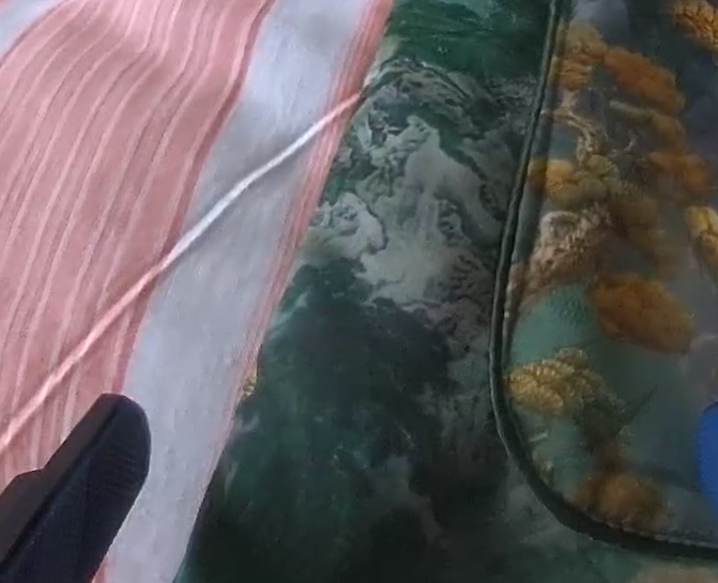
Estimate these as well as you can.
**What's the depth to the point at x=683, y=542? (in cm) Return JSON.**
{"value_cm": 10.2}

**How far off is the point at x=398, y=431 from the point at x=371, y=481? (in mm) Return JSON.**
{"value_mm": 10}

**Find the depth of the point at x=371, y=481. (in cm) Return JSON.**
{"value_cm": 10.7}

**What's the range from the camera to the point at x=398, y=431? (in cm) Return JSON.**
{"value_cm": 10.9}

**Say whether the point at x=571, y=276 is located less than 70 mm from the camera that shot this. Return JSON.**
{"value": false}

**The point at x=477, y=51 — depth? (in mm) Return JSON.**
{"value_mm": 137}

